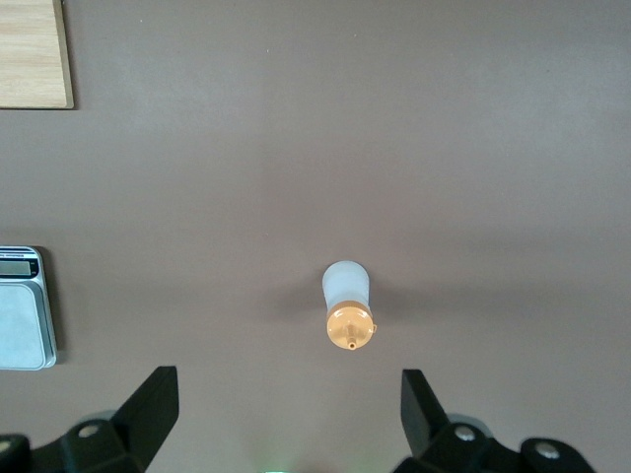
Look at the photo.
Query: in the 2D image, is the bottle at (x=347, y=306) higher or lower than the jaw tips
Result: Higher.
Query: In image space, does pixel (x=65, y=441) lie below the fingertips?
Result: Yes.
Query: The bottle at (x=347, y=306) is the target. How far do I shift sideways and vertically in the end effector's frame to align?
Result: Right by 4.7 centimetres and down by 4.9 centimetres.
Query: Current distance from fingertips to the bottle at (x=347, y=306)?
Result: Approximately 27.4 centimetres.
